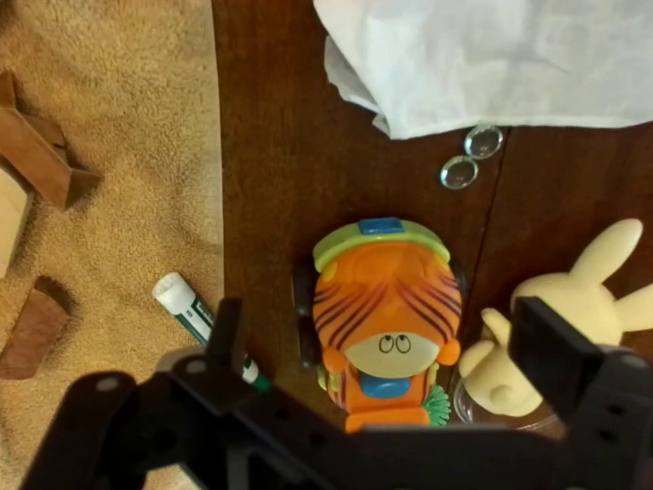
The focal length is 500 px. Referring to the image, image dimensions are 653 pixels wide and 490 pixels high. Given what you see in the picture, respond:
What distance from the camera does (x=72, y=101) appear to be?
0.22 meters

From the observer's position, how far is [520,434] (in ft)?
0.33

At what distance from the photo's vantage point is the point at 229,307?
0.15m

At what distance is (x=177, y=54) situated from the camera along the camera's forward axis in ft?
0.71

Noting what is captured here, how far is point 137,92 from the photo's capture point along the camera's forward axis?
0.725ft

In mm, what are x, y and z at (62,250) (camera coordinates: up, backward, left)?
(-3, -268, 147)

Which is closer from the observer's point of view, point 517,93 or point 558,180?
point 517,93

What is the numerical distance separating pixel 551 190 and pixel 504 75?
78mm

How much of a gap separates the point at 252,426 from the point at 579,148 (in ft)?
0.81

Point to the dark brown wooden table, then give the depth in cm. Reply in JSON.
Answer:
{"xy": [273, 171], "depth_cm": 25.8}

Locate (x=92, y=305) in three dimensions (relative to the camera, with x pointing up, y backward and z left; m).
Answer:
(-0.036, -0.292, 0.142)

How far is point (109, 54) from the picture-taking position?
209 millimetres

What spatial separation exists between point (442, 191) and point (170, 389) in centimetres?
20.1

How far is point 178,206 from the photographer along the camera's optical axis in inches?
10.31

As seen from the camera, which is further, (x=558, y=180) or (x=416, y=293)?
(x=558, y=180)

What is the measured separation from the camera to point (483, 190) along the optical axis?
0.913 feet

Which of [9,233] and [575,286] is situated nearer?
[9,233]

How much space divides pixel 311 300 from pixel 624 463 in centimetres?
20.4
